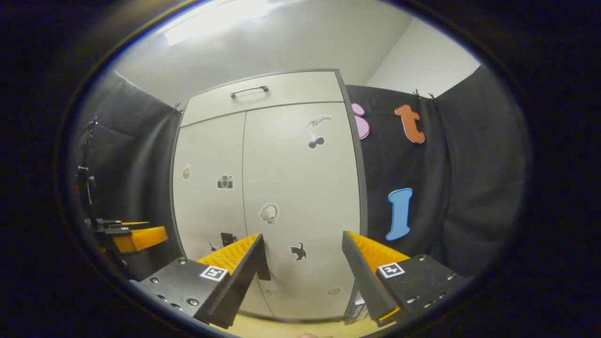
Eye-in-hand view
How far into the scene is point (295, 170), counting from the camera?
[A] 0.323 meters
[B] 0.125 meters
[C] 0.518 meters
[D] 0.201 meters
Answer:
[A]
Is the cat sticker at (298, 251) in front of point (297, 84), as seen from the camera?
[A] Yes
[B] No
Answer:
[A]
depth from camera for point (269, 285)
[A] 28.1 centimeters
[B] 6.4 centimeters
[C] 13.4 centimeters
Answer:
[A]
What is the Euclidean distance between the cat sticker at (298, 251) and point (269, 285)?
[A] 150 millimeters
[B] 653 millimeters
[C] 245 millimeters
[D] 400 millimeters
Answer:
[A]
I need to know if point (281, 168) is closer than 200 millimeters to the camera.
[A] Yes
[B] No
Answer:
[B]
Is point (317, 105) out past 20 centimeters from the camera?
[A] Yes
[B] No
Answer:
[A]
